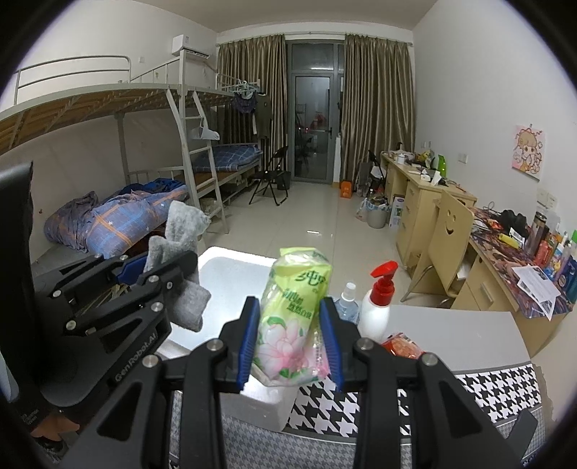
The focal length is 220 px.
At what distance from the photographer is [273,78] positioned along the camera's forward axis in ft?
9.32

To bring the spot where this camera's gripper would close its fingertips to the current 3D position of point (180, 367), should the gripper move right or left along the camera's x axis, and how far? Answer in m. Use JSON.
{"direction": "left", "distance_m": 0.042}

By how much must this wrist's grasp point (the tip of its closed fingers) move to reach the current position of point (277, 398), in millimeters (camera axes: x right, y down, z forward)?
(-10, 79, 9)

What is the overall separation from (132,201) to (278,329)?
1.49m

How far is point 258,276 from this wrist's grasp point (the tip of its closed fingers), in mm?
170

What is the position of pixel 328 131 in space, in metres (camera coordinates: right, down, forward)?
(0.668, -1.905, 3.313)

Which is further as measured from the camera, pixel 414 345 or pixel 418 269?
pixel 418 269

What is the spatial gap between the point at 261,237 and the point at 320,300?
2068 mm

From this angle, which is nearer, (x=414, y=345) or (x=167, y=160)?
(x=414, y=345)

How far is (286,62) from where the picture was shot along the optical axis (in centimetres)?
273.9

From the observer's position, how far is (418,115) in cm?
248.6

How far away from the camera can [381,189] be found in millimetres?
2676

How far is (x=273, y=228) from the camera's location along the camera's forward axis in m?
2.33

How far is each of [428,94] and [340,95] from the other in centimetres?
143.9

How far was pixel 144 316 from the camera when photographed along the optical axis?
8.9 centimetres

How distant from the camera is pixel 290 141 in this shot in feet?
11.54

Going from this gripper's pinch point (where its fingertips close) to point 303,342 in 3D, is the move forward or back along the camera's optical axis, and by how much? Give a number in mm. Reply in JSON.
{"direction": "back", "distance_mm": 22}

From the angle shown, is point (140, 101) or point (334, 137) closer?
point (140, 101)

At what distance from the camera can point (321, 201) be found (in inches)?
120.44

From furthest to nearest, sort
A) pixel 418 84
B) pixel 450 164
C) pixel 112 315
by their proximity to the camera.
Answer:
pixel 418 84, pixel 450 164, pixel 112 315

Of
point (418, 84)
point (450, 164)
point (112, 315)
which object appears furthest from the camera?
point (418, 84)

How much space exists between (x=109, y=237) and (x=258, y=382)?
1252 mm

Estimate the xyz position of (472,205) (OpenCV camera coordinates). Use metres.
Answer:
(1.511, -0.332, 1.329)

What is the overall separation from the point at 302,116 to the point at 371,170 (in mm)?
1531

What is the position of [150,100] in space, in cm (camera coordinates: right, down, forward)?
(-134.4, -140.7, 148.2)

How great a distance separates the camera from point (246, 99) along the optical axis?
7.580 ft

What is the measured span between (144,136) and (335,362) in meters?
2.97
